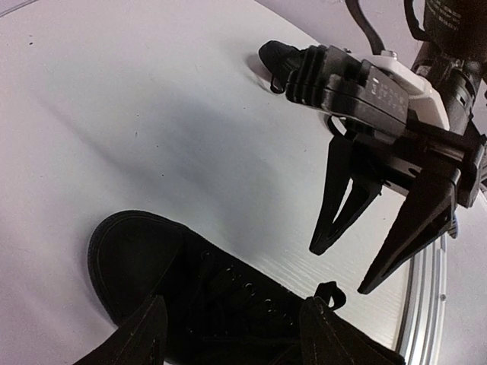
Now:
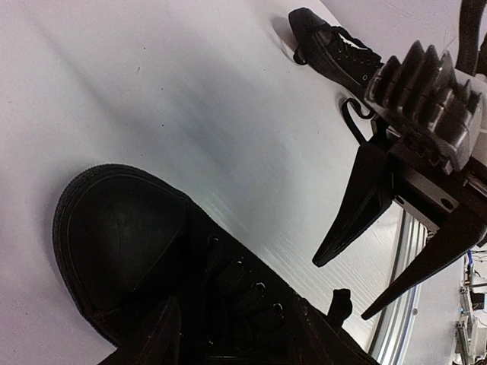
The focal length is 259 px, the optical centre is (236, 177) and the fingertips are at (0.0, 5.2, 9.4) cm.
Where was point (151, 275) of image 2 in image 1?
[160, 286]
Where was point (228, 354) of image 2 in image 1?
[232, 345]
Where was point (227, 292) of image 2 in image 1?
[220, 293]
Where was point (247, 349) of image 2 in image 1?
[246, 339]
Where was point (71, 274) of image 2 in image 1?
[103, 291]
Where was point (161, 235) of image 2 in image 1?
[165, 256]
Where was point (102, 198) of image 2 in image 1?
[118, 234]
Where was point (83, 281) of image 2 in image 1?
[112, 295]
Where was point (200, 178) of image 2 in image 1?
[199, 210]
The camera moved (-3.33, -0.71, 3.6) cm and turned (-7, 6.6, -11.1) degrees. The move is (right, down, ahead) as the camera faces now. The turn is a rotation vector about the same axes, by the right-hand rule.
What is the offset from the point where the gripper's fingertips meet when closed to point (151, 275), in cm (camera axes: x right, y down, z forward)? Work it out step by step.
Match in image 1: (160, 286)
Lens distortion: noticeable, but triangulation still works here
Without the rotation = (160, 286) rotated by (7, -6.6, 11.1) degrees = (113, 235)
Shift in y = 235 - 275 = -40 px
Pixels from centre = 235 - 177 = 58 px
Depth = (focal length * move down - pixels from centre * move ahead) / shift = (259 * (-0.71) - 58 * 3.6) / (-40) = (-183.89 - 208.8) / (-40) = -392.69 / (-40) = 9.8 cm
Right of the camera: about -3.6 cm
Down from the camera: about 4.1 cm
Offset = (right, down, depth) - fingertips = (-3.6, 4.1, 9.8) - (0.0, 5.2, 9.4) = (-3.6, -1.1, 0.4) cm
Would closing now pinch that exact spot? maybe
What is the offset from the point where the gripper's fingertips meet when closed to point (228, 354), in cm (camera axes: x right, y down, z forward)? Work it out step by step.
Match in image 1: (232, 345)
Lens distortion: noticeable, but triangulation still works here
Without the rotation = (232, 345) rotated by (7, -6.6, 11.1) degrees = (176, 299)
Shift in y = 299 - 354 = -55 px
Pixels from centre = 299 - 177 = 122 px
Depth = (focal length * move down - pixels from centre * move ahead) / shift = (259 * (-0.71) - 122 * 3.6) / (-55) = (-183.89 - 439.2) / (-55) = -623.09 / (-55) = 11.3 cm
Right of the camera: about -0.4 cm
Down from the camera: about 9.2 cm
Offset = (right, down, depth) - fingertips = (-0.4, 9.2, 11.3) - (0.0, 5.2, 9.4) = (-0.4, 4.0, 1.9) cm
Would closing now pinch that exact spot? no
